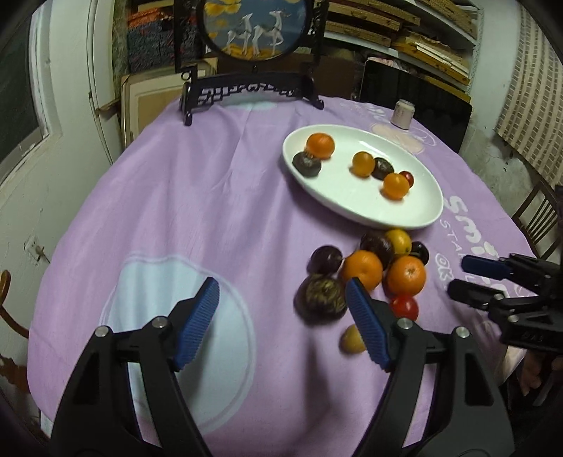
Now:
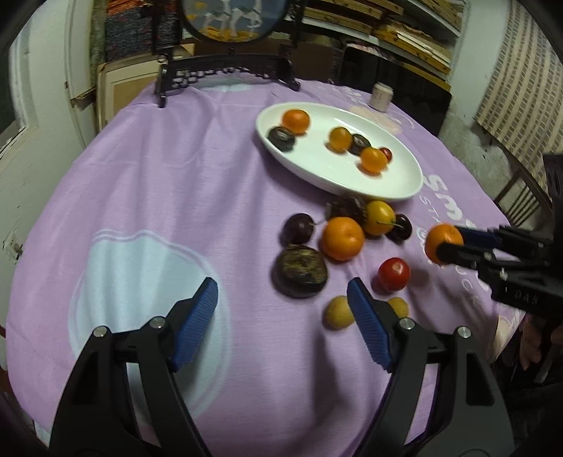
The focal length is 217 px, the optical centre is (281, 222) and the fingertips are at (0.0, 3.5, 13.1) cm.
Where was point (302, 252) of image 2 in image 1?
[324, 282]
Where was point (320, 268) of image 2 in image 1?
[340, 298]
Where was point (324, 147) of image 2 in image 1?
[348, 171]
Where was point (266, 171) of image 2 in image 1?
[291, 198]
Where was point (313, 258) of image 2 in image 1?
[334, 288]
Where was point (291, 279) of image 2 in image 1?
[313, 308]
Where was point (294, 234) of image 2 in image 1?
[319, 266]
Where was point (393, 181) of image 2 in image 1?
[415, 207]
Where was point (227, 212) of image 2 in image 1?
[255, 241]
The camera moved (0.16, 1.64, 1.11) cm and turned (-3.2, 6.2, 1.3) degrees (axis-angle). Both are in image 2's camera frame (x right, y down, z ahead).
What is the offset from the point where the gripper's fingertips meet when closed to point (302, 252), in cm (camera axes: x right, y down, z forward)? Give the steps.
In image 1: (324, 282)
Lens distortion: too large to triangulate
Depth by eye ~ 15.9 cm
Right of the camera = (x - centre x) * depth / focal length = (302 - 281) * 15.9 / 217 = 1.5 cm
Down from the camera = (y - centre y) * depth / focal length = (252 - 222) * 15.9 / 217 = 2.2 cm
From the fingertips = (right, down, depth) - fingertips = (1.5, 2.2, 15.9) - (0.0, 3.5, 13.1) = (1.5, -1.3, 2.8) cm
Would the fingertips close on that exact spot? no
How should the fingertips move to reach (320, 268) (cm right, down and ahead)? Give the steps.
In image 1: (340, 298)
Lens distortion: too large to triangulate
Depth by eye ~ 15.5 cm
Right of the camera = (x - centre x) * depth / focal length = (320 - 281) * 15.5 / 217 = 2.8 cm
Down from the camera = (y - centre y) * depth / focal length = (268 - 222) * 15.5 / 217 = 3.3 cm
From the fingertips = (right, down, depth) - fingertips = (2.8, 3.3, 15.5) - (0.0, 3.5, 13.1) = (2.8, -0.2, 2.4) cm
Would the fingertips close on that exact spot? no
